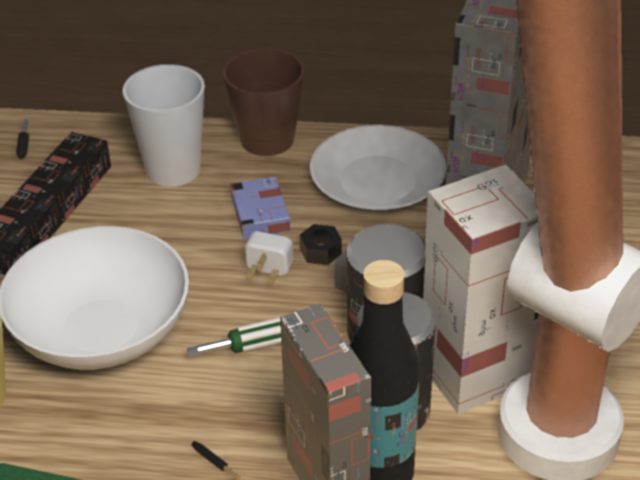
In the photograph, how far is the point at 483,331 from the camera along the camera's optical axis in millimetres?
1106

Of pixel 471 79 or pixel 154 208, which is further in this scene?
pixel 154 208

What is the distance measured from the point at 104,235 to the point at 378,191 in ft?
0.991

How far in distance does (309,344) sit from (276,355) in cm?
23.7

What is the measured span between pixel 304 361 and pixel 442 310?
0.597 ft

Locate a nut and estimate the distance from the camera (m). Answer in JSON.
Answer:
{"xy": [320, 237], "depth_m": 1.335}

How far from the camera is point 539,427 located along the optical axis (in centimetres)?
110.4

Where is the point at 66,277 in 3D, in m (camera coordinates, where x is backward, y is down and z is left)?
(-1.284, 0.037, 0.251)

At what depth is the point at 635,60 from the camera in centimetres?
301.2

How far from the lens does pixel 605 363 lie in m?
1.055

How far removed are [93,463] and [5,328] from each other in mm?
198

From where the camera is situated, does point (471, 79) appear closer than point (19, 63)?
Yes

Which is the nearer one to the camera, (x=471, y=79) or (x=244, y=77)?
(x=471, y=79)

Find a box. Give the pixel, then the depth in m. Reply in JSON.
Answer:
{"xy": [324, 399], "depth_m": 0.969}

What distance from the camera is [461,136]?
1207 millimetres

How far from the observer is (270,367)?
121.2cm

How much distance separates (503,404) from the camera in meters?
1.129

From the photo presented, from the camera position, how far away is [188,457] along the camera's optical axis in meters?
1.134

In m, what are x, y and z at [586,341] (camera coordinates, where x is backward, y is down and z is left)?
(-1.020, 0.080, -0.210)
